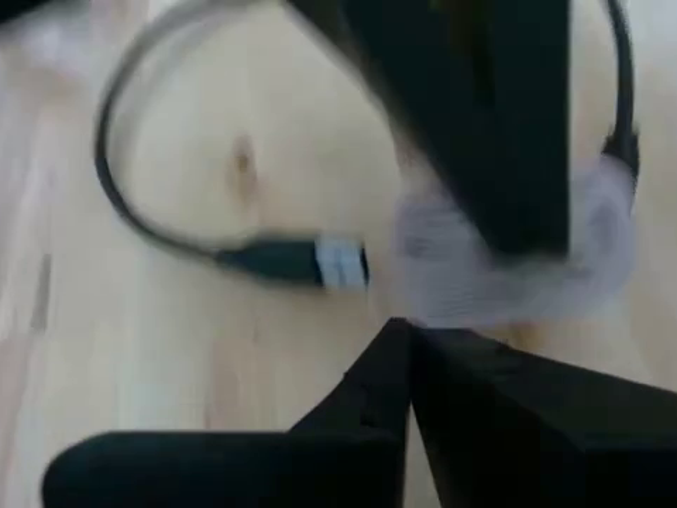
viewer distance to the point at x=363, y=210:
13.8 cm
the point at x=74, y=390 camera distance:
13.2 cm
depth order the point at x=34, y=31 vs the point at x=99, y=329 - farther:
the point at x=34, y=31
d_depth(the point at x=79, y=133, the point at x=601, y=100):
4.3 cm
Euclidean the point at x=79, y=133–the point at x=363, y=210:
12.1 cm
